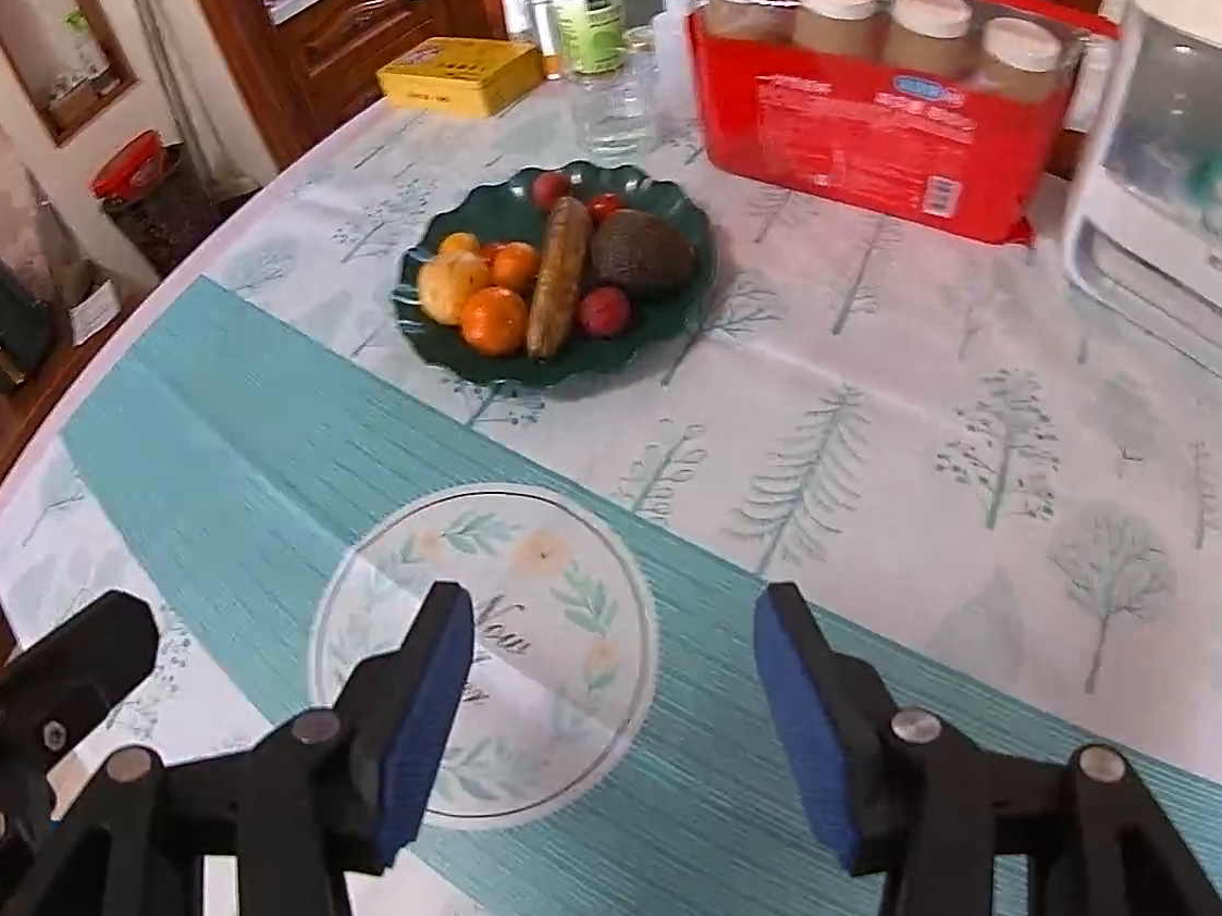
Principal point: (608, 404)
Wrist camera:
Give the avocado's coordinates in the camera frame, in m, with axes x right, y down, z forward.
(0.020, -0.111, 0.432)

